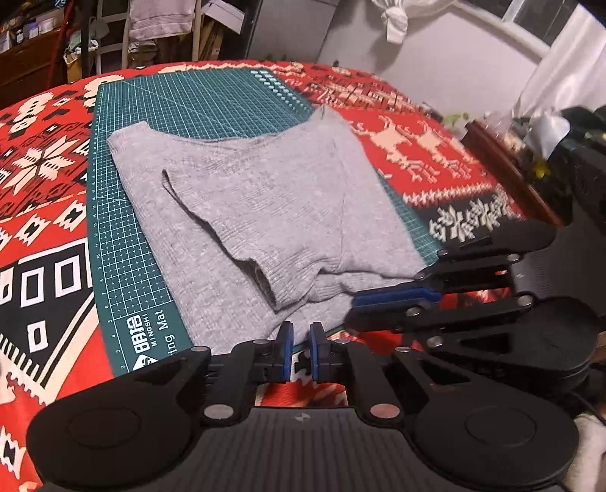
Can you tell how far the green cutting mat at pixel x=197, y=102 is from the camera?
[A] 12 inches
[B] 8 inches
[A]

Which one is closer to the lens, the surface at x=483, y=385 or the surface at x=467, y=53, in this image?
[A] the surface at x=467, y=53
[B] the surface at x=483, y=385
[B]

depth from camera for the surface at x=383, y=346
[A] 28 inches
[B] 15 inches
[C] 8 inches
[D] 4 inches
[C]

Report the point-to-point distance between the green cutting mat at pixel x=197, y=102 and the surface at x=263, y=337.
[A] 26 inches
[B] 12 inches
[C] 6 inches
[B]

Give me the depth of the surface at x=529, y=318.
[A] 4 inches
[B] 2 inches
[A]

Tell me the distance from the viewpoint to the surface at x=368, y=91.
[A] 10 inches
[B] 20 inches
[B]

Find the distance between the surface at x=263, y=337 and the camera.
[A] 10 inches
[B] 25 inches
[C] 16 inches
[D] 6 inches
[D]

